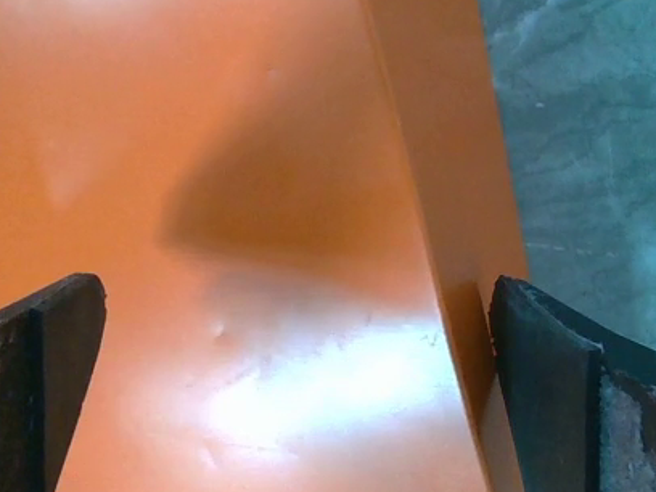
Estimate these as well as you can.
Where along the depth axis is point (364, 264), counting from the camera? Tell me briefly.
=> It's 13.5 cm away.
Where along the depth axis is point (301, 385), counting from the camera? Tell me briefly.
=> It's 15.1 cm away.
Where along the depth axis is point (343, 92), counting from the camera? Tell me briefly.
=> It's 12.8 cm away.
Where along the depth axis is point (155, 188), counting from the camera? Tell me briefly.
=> It's 15.3 cm away.
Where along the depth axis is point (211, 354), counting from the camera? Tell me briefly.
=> It's 15.9 cm away.
